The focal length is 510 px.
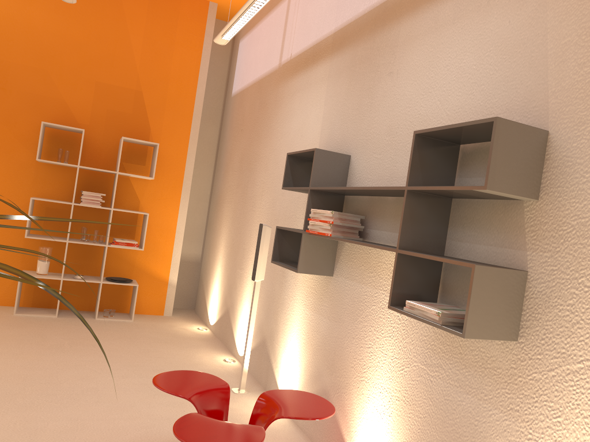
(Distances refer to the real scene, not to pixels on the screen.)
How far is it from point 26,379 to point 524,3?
3.77 m

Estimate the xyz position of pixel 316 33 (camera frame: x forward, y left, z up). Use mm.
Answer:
(4104, -169, 1506)

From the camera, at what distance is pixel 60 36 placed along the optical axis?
5578mm

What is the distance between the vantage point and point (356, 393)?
2843 mm

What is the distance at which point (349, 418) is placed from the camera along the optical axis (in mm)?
2879

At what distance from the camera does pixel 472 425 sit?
6.70ft

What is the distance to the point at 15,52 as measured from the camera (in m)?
5.43

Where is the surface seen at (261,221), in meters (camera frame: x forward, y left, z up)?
(4.71, 0.31, -0.01)

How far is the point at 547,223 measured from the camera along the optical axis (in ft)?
6.05

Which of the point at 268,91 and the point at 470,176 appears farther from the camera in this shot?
the point at 268,91

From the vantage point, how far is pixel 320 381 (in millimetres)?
3249

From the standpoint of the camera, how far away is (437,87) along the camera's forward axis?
8.35 feet

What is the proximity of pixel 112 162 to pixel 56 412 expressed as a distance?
335 centimetres

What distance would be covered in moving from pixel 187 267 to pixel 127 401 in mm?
3372

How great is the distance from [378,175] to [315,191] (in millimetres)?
447

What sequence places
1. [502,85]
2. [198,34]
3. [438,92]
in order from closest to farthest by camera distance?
1. [502,85]
2. [438,92]
3. [198,34]

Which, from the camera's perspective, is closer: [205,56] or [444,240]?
[444,240]

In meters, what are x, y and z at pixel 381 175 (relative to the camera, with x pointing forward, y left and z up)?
(2.91, -0.49, 0.26)

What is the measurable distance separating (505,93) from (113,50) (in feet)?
16.1

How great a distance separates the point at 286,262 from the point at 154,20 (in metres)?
3.84

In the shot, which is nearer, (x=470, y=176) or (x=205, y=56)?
(x=470, y=176)

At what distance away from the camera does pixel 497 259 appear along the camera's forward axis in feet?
6.67

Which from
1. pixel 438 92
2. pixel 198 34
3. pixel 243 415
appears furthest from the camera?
pixel 198 34
